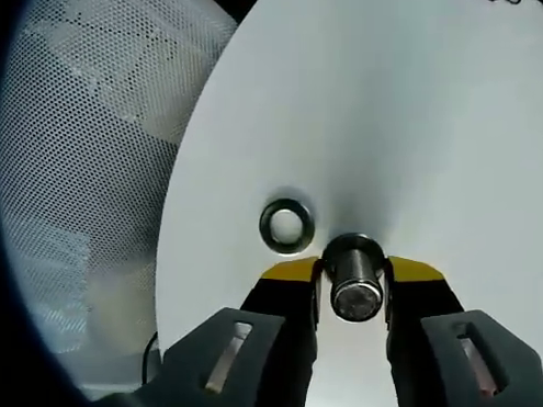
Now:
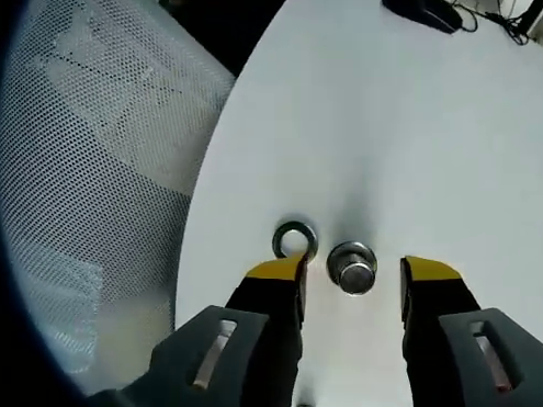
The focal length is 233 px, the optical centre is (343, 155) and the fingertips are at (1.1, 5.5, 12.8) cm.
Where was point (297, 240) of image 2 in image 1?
[290, 221]
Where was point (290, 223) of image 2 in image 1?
[282, 200]
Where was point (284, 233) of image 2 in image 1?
[275, 211]
